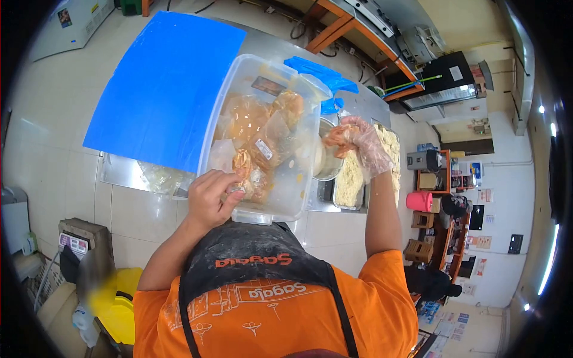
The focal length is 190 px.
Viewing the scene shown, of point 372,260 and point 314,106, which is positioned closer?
point 372,260

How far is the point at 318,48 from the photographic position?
5.042 feet

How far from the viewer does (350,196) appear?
2.685 feet

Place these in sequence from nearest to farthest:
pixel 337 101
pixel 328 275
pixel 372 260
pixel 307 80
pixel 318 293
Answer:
pixel 318 293 → pixel 328 275 → pixel 372 260 → pixel 307 80 → pixel 337 101

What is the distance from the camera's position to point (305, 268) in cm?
25.7

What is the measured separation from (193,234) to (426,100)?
3.069 metres

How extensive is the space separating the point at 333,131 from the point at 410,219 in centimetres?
310.8

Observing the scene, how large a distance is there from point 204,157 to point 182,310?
294mm

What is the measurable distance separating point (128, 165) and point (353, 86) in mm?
927

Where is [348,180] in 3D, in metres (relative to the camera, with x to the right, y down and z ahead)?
(0.307, 0.014, 0.826)

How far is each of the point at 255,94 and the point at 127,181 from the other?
523 mm

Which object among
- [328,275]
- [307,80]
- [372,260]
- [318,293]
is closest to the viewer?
[318,293]

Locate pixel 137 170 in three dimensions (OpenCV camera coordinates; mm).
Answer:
(-458, -24, 448)

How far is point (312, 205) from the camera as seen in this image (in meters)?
0.764

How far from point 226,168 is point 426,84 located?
8.101 feet

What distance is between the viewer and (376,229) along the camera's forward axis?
389 mm

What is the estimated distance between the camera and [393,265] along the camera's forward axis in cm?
31.0

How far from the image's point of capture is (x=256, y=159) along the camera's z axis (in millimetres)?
609

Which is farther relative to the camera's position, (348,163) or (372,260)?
(348,163)

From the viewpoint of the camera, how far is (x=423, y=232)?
273.1 cm

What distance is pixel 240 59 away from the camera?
396 millimetres

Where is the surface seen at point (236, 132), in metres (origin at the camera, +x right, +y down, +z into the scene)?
(-0.153, -0.150, 0.589)

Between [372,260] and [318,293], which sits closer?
[318,293]
